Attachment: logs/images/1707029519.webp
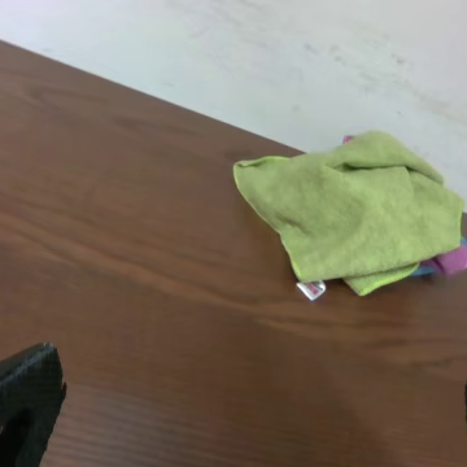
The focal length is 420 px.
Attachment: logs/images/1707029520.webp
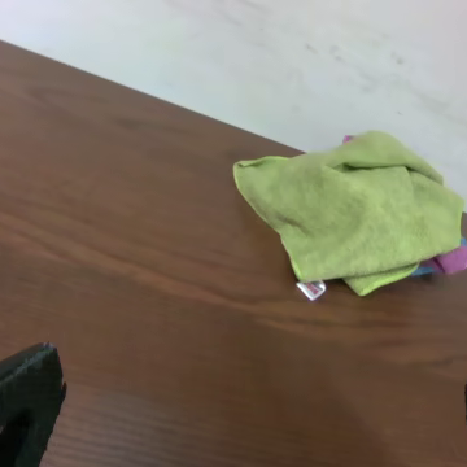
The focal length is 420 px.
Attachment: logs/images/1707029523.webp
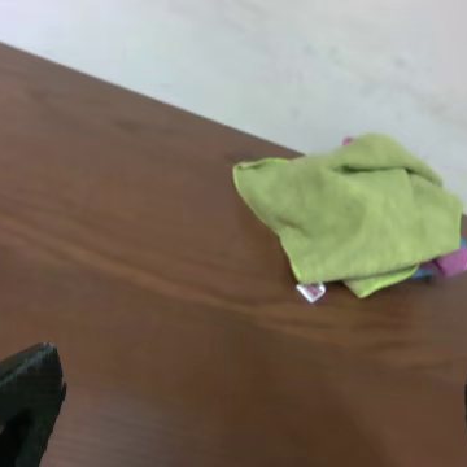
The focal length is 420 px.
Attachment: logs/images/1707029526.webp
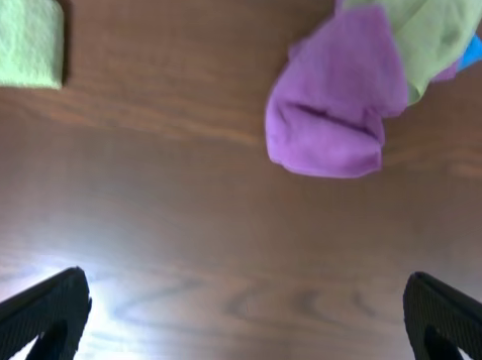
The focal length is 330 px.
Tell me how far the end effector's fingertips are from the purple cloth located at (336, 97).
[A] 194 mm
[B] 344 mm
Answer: [B] 344 mm
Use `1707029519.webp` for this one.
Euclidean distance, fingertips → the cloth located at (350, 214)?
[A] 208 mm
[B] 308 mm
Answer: [B] 308 mm
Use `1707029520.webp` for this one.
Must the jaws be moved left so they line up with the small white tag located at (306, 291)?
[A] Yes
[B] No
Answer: [B] No
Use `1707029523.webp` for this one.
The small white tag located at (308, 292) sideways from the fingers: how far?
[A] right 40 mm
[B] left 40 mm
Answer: [A] right 40 mm
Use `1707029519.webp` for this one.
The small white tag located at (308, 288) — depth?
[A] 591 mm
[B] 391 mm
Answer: [B] 391 mm
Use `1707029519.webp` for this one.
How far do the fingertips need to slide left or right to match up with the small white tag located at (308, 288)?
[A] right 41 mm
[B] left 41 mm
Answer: [A] right 41 mm
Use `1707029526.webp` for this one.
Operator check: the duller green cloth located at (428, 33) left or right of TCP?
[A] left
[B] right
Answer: [B] right
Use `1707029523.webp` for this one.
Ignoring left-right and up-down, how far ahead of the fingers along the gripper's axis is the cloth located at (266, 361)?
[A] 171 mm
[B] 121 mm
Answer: [A] 171 mm
